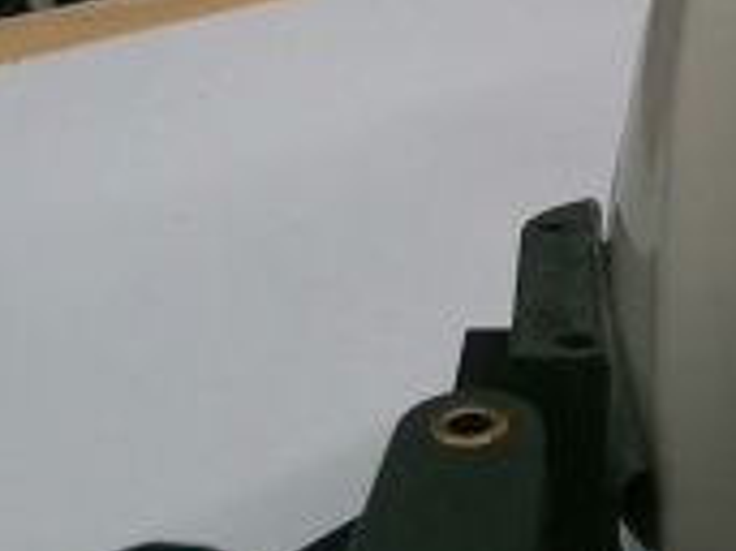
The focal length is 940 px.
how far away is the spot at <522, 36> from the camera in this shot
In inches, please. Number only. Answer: 17.3
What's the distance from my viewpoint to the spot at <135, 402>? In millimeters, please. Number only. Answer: 277
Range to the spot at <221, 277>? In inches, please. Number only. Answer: 12.5
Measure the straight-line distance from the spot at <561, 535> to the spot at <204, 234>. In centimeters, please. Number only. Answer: 26.8
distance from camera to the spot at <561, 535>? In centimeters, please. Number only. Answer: 8.1
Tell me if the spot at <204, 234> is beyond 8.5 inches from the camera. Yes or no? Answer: yes
